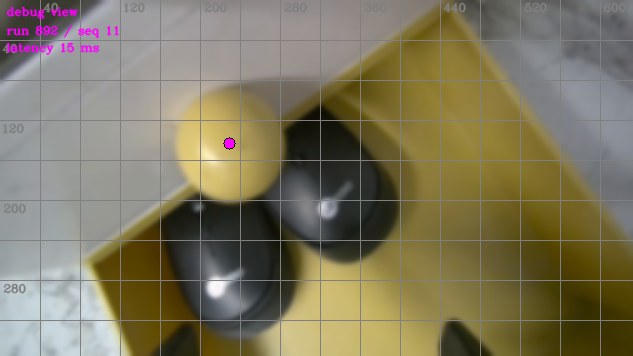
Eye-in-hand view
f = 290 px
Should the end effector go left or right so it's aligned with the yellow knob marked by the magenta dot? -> left
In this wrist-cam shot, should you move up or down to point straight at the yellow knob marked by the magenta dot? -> up
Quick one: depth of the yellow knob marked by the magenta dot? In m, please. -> about 0.069 m
